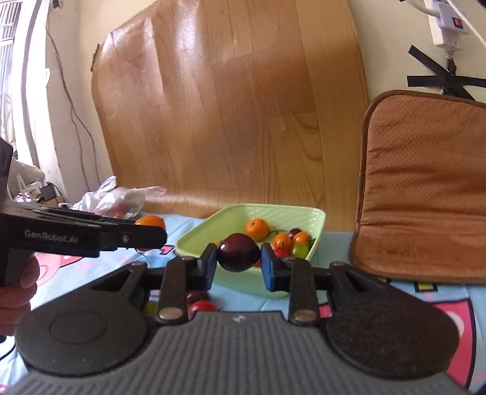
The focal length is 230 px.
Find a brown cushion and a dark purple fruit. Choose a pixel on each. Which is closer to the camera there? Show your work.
Brown cushion: at (421, 217), depth ≈ 28.5 cm
Dark purple fruit: at (238, 251), depth ≈ 13.8 cm
Depths: 13.8 < 28.5
Answer: dark purple fruit
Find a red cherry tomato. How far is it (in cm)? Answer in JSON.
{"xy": [201, 305], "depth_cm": 20.9}
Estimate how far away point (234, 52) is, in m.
0.35
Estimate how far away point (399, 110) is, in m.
0.26
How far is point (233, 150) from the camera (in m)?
0.45
